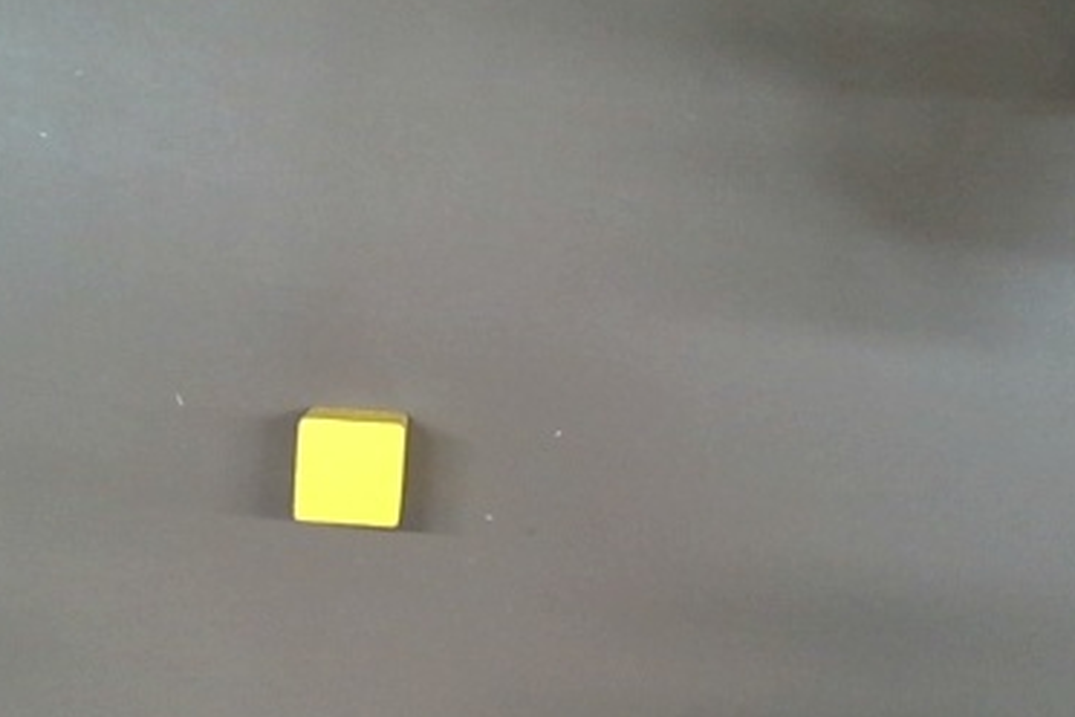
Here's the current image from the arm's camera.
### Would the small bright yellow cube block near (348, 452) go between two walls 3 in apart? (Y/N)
Y

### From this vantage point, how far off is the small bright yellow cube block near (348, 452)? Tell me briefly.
About 20.5 in from the camera.

